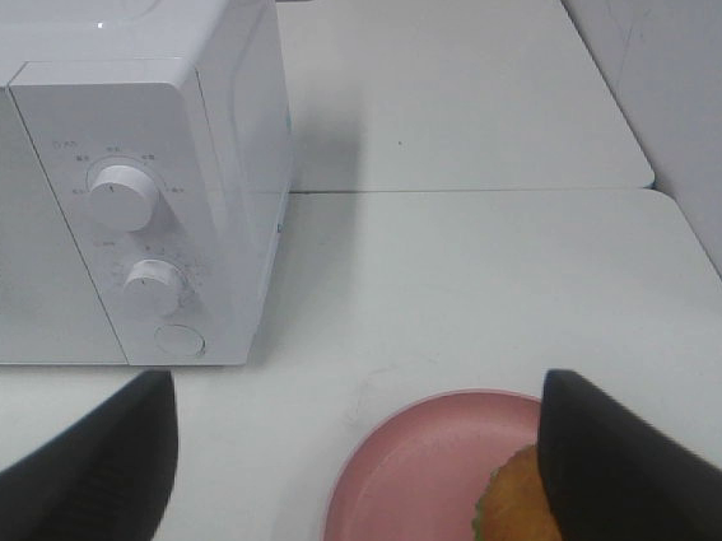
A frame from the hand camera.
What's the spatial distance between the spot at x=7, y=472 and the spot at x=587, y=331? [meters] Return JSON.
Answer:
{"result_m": 0.496}
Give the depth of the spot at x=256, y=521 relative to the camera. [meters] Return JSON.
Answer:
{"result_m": 0.416}
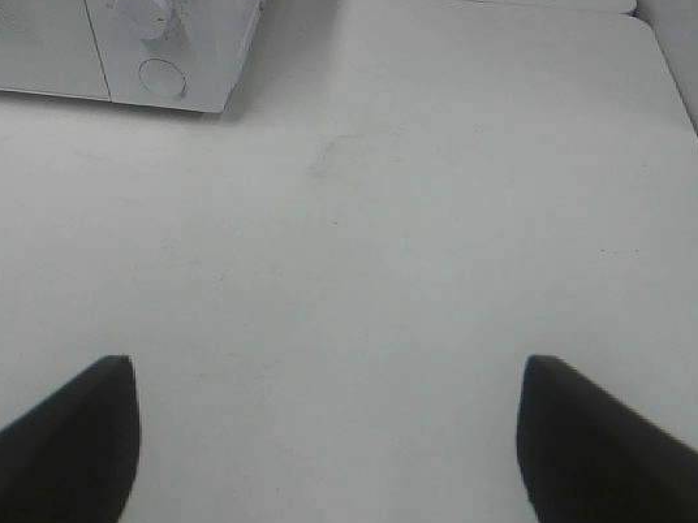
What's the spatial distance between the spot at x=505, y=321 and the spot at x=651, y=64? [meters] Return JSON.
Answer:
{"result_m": 0.354}
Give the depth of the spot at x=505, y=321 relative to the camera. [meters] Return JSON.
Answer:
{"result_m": 0.429}
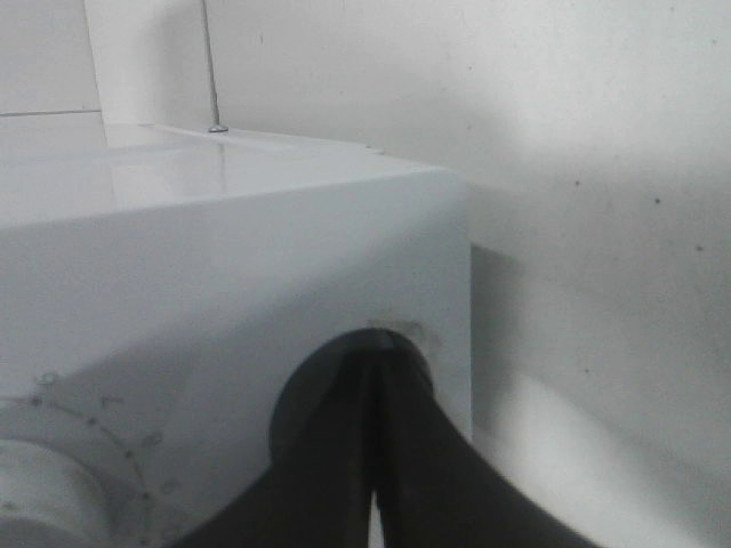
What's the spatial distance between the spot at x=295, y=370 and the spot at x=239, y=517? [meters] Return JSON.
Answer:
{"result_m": 0.032}
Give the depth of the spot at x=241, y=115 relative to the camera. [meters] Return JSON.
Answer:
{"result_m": 0.291}
